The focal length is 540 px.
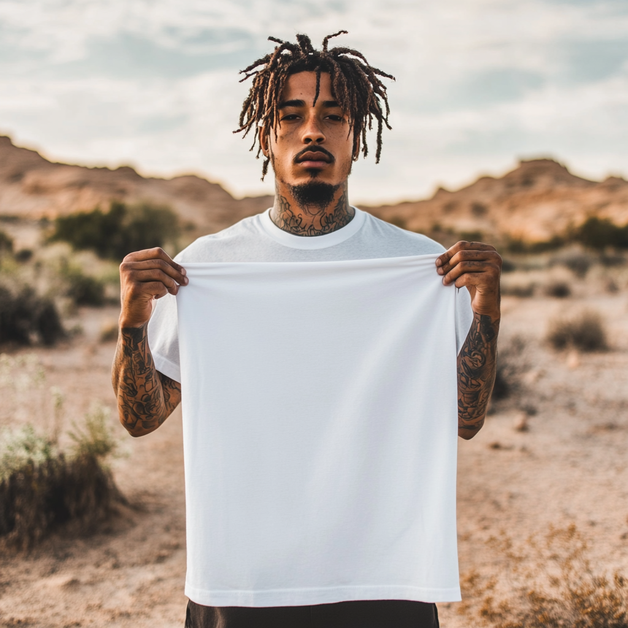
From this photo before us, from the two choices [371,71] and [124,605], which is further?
[124,605]

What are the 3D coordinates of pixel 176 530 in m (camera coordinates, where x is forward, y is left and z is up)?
(4.28, 1.09, -1.72)

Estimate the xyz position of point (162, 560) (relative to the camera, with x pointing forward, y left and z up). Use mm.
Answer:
(3885, 1087, -1771)

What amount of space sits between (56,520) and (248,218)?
3244 mm

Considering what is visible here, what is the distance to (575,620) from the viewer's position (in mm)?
2840

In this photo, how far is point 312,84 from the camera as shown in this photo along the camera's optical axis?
6.79 feet

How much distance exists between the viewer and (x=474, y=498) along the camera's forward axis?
4.71m

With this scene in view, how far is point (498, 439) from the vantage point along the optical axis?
600 centimetres

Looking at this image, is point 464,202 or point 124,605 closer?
point 124,605

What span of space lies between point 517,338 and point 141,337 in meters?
7.03

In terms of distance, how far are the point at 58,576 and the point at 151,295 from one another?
2843 millimetres

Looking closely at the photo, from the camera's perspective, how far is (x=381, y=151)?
95.5 inches

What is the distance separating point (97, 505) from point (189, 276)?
3075 mm

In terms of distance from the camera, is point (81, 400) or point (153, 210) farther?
point (153, 210)

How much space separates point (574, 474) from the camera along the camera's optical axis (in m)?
5.10

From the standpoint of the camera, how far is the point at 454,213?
251ft

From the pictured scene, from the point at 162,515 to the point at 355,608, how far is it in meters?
3.16

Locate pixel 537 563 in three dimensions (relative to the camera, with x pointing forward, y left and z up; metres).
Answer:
(3.68, -1.52, -1.70)

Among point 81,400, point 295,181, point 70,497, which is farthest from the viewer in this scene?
point 81,400

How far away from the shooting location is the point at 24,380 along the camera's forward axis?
370 cm

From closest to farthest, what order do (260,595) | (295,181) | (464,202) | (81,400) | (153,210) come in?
1. (260,595)
2. (295,181)
3. (81,400)
4. (153,210)
5. (464,202)

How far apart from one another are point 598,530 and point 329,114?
12.5 feet

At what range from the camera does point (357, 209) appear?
2199 millimetres
